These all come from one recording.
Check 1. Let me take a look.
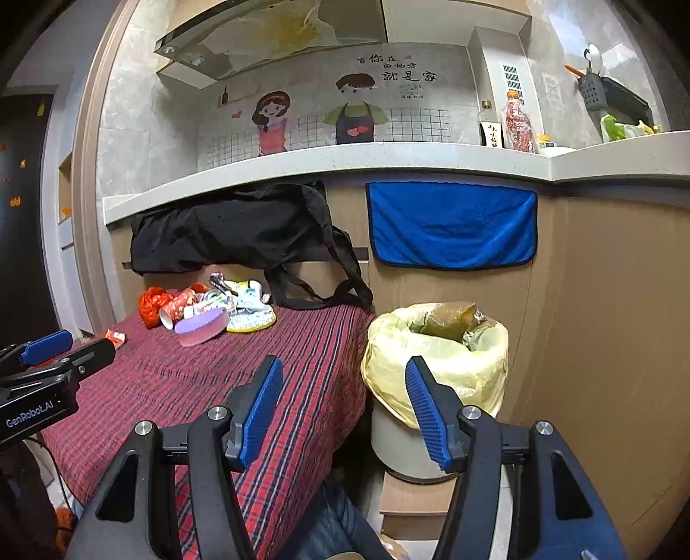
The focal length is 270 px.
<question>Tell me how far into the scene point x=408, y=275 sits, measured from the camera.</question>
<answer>~53.2 centimetres</answer>
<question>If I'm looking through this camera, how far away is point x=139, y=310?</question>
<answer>~47.7 centimetres</answer>
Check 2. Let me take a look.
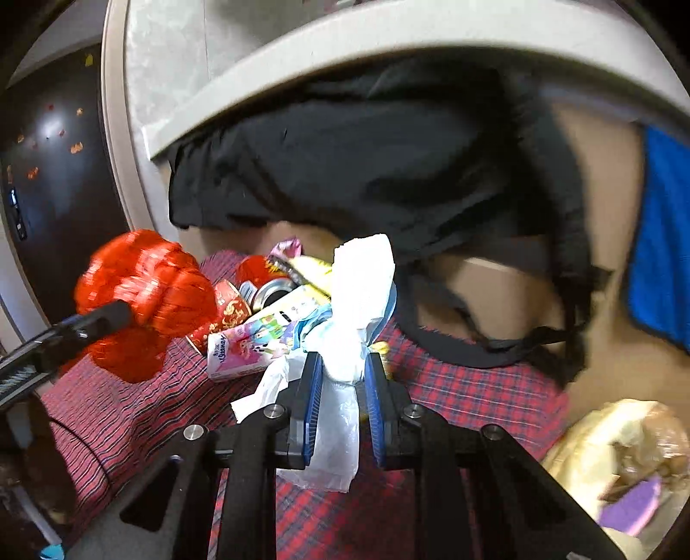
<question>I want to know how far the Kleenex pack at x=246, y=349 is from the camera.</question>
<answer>~25.0 centimetres</answer>
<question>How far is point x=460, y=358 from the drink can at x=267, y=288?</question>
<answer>~23.5 centimetres</answer>
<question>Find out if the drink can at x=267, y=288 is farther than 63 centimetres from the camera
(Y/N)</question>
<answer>N</answer>
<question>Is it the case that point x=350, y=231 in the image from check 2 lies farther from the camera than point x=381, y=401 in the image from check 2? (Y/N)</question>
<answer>Y</answer>
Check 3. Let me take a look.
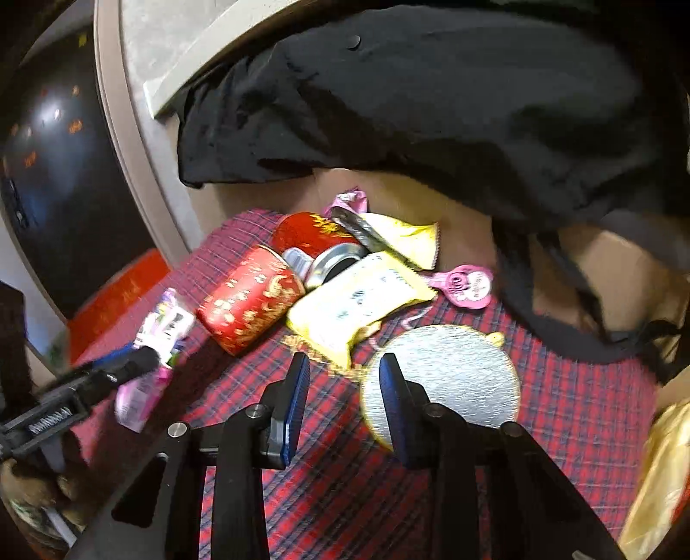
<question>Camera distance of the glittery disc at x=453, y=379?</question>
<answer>~15.4 centimetres</answer>
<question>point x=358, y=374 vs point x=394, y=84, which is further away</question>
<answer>point x=358, y=374</answer>
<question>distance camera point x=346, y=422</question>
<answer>~16.1 centimetres</answer>
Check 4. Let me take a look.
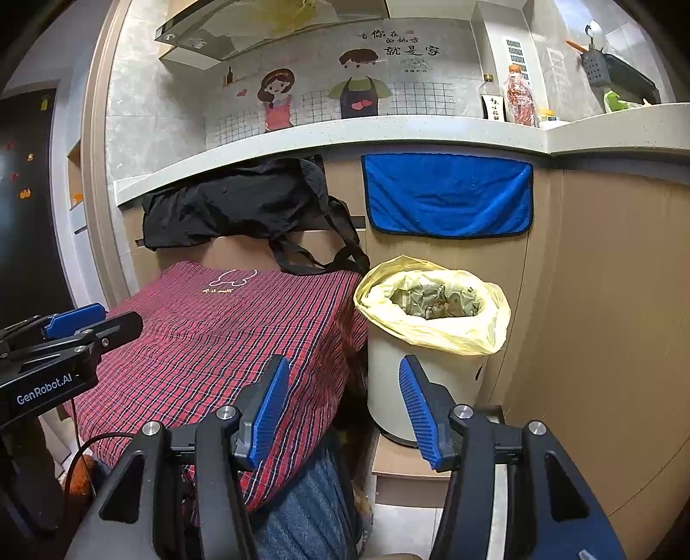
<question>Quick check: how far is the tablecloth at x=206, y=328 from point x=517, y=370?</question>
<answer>~73.4 centimetres</answer>
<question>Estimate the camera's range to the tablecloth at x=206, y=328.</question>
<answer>~40.2 centimetres</answer>
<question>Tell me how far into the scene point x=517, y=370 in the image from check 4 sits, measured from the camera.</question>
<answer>~58.1 centimetres</answer>
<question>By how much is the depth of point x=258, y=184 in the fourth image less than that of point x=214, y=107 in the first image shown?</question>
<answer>47.2 centimetres</answer>
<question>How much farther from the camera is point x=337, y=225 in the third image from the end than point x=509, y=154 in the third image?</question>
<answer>14.8 centimetres</answer>
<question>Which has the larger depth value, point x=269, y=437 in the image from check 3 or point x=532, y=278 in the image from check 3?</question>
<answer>point x=532, y=278 in the image from check 3</answer>
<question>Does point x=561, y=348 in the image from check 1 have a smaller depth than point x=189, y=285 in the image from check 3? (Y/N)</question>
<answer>N</answer>
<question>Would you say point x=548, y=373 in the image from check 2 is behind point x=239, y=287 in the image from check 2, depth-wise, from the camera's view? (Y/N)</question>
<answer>N</answer>
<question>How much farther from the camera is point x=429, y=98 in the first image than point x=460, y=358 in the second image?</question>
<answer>60.2 centimetres</answer>
